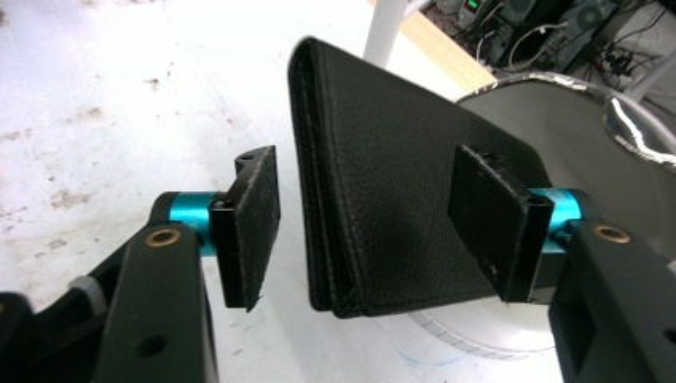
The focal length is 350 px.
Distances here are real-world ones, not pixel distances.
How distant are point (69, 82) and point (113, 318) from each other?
0.991 feet

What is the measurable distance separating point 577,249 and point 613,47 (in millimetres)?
1989

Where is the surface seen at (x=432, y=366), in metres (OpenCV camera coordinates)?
(0.056, 0.104, 0.204)

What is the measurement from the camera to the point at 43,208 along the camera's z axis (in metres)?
0.218

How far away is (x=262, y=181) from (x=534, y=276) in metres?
0.072

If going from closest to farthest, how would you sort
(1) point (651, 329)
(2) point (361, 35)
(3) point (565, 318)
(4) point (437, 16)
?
(1) point (651, 329)
(3) point (565, 318)
(2) point (361, 35)
(4) point (437, 16)

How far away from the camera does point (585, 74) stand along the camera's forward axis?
4.919ft

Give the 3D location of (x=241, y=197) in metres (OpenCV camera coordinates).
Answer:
(-0.022, 0.001, 0.080)

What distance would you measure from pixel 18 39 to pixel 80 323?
34.8cm

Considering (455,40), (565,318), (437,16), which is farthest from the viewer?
(437,16)

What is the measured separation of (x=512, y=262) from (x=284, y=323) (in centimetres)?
15.6

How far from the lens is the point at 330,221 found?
0.092 meters

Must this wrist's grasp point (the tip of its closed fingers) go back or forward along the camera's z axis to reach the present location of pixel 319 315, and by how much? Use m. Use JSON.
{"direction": "forward", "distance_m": 0.097}

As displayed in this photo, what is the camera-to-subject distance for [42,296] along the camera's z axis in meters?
0.193

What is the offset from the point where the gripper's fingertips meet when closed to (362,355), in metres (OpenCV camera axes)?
(0.006, 0.089, 0.090)

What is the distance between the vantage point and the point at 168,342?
5.0cm

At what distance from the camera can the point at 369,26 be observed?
0.370 m

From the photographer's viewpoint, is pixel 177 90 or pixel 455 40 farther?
pixel 455 40

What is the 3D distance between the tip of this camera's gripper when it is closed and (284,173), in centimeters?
15.5

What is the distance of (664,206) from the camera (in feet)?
0.542

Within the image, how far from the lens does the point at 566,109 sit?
7.61 inches

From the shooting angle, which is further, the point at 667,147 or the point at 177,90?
the point at 177,90

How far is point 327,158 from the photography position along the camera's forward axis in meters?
0.096

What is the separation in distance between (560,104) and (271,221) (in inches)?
7.13

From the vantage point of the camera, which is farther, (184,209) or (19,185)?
(19,185)

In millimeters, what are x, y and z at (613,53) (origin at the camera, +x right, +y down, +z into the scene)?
(1234, -616, 1542)

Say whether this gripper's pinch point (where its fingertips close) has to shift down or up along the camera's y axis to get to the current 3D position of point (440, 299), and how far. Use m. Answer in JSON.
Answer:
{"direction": "down", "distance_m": 0.026}
